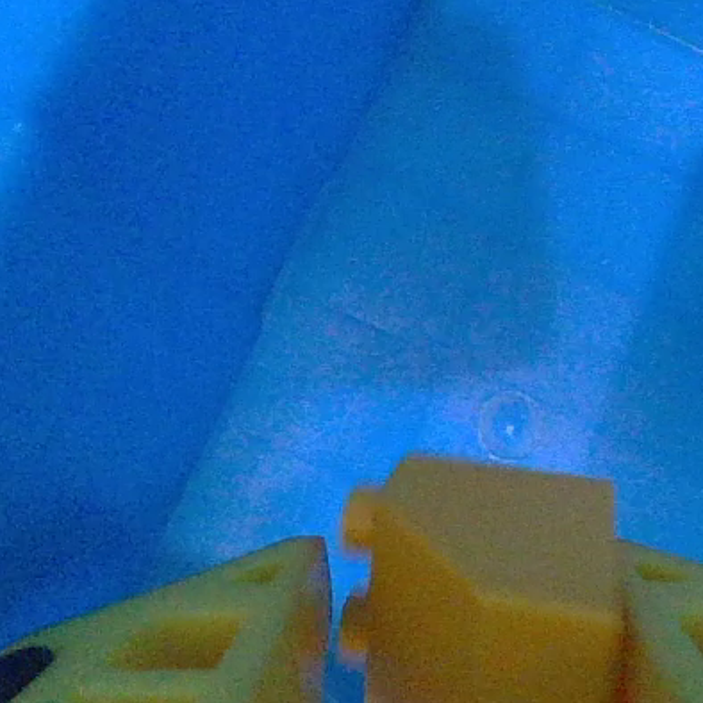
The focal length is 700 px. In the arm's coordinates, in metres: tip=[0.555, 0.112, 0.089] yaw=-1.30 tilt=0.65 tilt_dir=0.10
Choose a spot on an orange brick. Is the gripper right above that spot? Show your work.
Orange brick: at (487, 584)
Where the gripper would land: (455, 573)
Error right in the image ~ 0.000 m
Error up in the image ~ 0.004 m
Image right, in the arm's axes = (cos(yaw), sin(yaw)) = (cos(-1.30), sin(-1.30)) = (0.267, -0.964)
Image up, in the arm's axes = (-sin(yaw), cos(yaw)) = (0.964, 0.267)
Move = error right * image right + error up * image up = 0.000 * (0.267, -0.964) + 0.004 * (0.964, 0.267) = (0.004, 0.001) m
Target = tip + move = (0.555, 0.112) + (0.004, 0.001) = (0.559, 0.113) m
Distance to move = sqrt(0.004**2 + 0.001**2) = 0.004 m
Lined up (within 0.02 m)? 0.004 < 0.02, so yes
